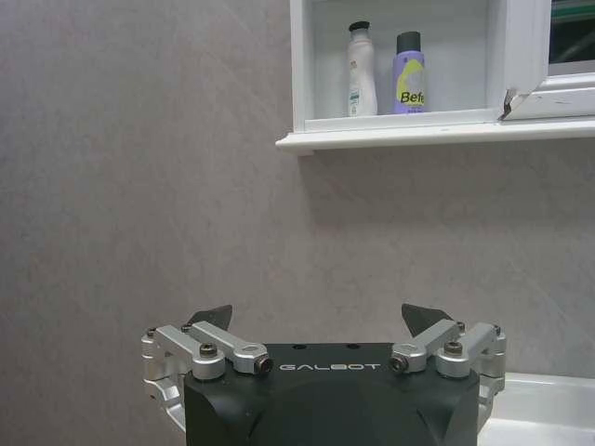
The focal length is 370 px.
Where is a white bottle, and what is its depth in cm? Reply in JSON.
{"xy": [360, 51], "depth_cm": 54.6}
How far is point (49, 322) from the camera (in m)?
0.80
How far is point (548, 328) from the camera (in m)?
0.57
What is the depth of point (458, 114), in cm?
46.3
